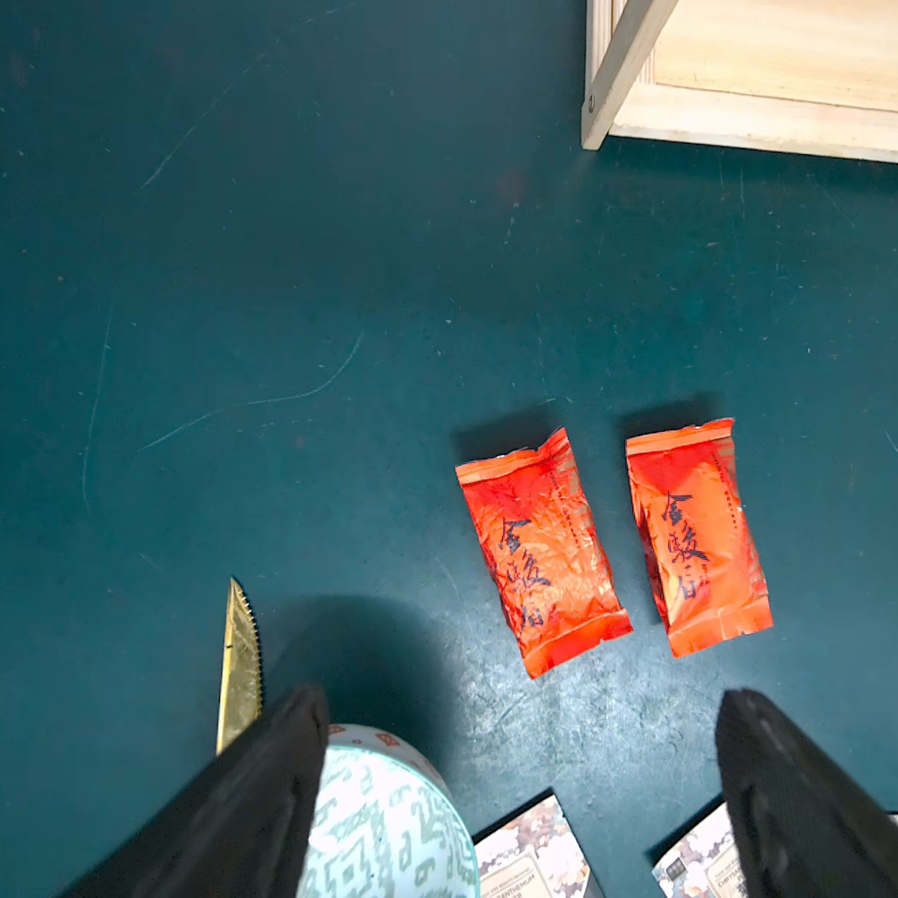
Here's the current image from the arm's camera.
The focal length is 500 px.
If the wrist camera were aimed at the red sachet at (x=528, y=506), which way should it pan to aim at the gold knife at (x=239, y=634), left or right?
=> left
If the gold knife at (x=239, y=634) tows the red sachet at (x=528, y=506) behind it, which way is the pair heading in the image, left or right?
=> left
